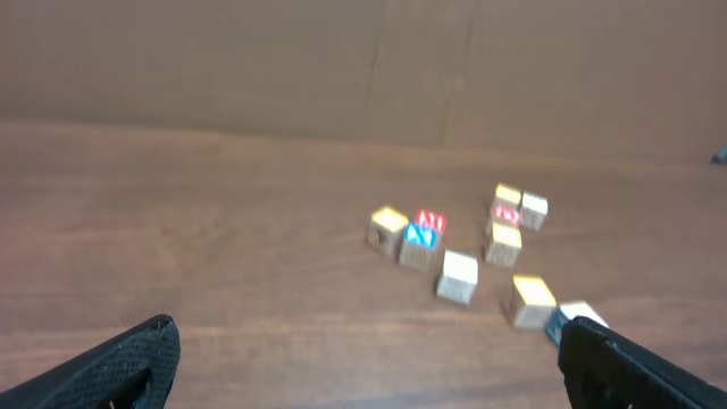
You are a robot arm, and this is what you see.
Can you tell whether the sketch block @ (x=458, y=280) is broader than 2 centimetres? yep
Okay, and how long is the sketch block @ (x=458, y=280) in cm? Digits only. 4.3
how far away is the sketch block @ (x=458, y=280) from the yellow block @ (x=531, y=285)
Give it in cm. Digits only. 6.6
